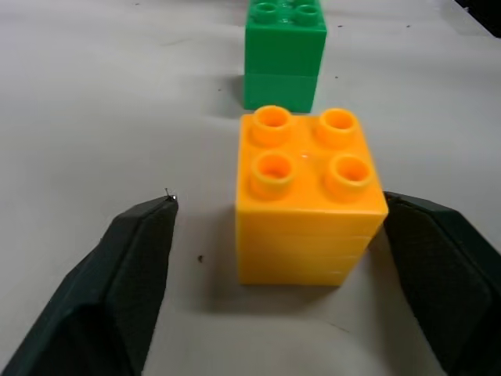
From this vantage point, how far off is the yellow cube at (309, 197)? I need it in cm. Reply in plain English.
The z-distance from the camera to the yellow cube at (309, 197) is 6.7 cm.
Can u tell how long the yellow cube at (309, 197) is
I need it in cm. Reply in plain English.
The physical length of the yellow cube at (309, 197) comes to roughly 4.7 cm.
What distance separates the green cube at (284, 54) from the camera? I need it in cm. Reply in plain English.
The green cube at (284, 54) sits 12.2 cm from the camera.
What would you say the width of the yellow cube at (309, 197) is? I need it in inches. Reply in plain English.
To grasp the yellow cube at (309, 197), the gripper must open about 1.3 in.
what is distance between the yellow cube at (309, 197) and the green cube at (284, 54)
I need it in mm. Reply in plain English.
The real-world distance between the yellow cube at (309, 197) and the green cube at (284, 54) is approximately 78 mm.
